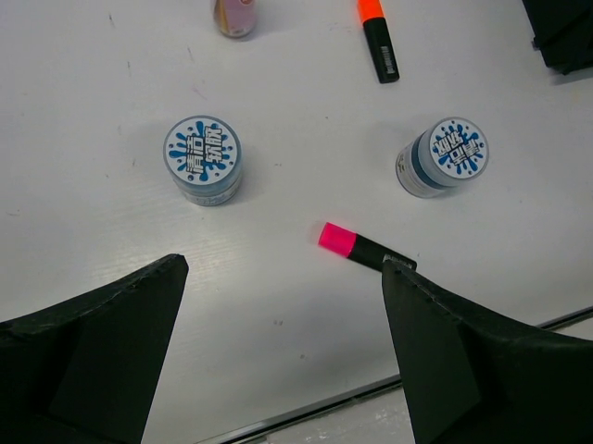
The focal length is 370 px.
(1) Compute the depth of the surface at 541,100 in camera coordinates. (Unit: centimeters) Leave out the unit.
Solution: 44.6
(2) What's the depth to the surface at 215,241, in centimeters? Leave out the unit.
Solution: 35.8
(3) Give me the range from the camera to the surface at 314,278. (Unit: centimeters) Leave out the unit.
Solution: 36.7
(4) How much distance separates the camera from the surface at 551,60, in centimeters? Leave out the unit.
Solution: 44.4
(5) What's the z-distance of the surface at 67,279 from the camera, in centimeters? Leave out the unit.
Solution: 33.1
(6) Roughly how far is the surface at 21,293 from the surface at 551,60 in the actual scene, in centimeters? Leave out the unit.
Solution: 63.4
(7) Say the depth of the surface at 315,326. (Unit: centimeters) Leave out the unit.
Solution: 36.0
